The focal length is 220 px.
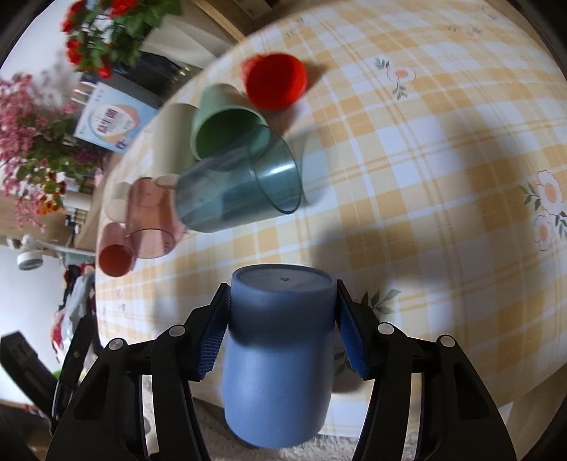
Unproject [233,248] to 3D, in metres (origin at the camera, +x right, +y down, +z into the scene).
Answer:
(-0.045, 0.013, 0.212)

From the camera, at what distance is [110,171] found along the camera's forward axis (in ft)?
2.452

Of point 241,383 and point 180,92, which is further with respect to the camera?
point 180,92

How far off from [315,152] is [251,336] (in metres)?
0.158

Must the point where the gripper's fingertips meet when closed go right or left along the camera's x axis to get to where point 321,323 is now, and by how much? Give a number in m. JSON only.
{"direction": "right", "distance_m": 0.018}

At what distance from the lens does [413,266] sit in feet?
0.423

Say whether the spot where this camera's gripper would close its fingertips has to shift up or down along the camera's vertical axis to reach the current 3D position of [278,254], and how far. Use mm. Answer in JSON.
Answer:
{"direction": "up", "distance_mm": 20}

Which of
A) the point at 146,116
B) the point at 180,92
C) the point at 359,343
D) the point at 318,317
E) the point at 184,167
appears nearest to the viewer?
the point at 359,343

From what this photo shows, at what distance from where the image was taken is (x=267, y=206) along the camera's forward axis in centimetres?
14.3

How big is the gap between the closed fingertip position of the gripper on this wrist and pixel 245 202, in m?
0.065

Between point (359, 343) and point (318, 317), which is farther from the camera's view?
point (318, 317)

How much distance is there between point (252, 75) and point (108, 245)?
333 mm

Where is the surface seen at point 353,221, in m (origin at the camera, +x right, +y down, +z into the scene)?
(0.055, -0.010, 0.157)

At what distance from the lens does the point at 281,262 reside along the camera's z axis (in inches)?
7.17

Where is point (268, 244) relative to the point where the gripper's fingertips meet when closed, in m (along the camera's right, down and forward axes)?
(-0.011, -0.028, 0.063)

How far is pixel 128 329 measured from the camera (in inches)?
12.92

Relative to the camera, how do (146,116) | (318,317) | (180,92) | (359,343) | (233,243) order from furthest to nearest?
1. (146,116)
2. (180,92)
3. (233,243)
4. (318,317)
5. (359,343)

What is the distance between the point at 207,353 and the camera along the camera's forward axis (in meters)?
0.073

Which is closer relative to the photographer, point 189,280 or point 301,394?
point 301,394

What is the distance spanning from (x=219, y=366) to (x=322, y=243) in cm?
16.6

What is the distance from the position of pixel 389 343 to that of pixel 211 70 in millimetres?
506

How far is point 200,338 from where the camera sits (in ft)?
0.238

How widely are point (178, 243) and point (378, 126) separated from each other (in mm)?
263

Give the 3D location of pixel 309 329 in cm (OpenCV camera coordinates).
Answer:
(1.3, 4.1, 8.9)

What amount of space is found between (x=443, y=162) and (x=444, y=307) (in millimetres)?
106

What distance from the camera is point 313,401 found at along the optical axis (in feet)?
0.274

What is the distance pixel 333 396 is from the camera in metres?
0.136
